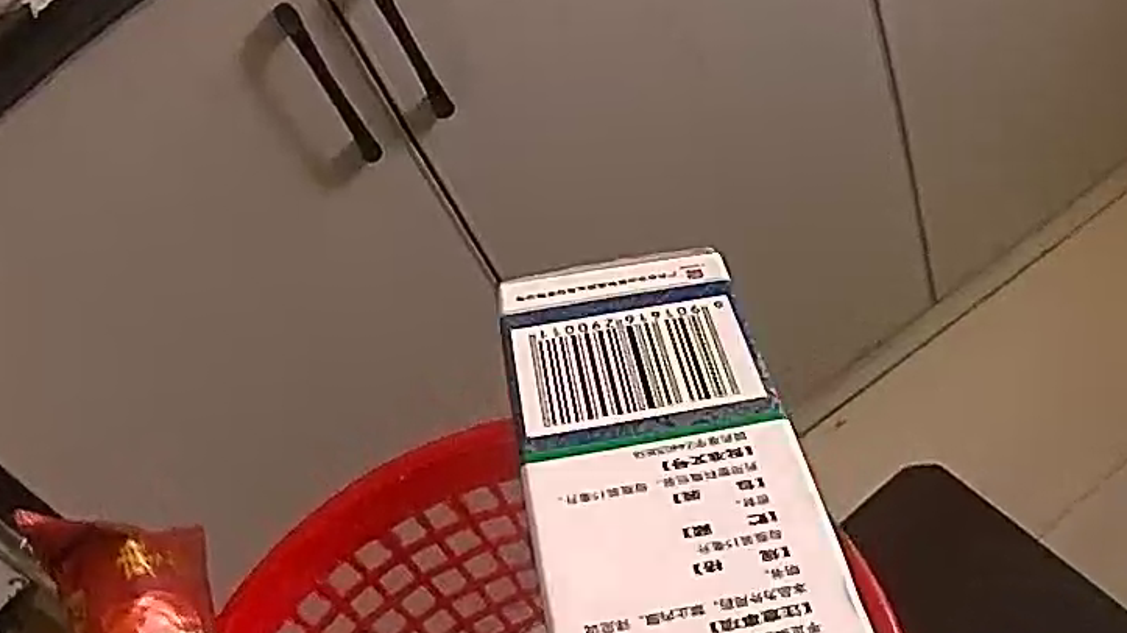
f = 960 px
A person stands in front of the camera, facing it. Which of their hands, right or left, is farther from the red wrapper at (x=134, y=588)?
left
Suppose the barcode and the red wrapper swapped positions. From the camera's view, which side of the red wrapper would the barcode sit on, left or right?
left
If this image loads line by line from the top down, which of the barcode or the red wrapper appears on screen first?
the barcode
Ranked by vertical place in the image, with rank 1 nearest the top edge, which of the red wrapper or the barcode has the higher-numbered rank?
the red wrapper
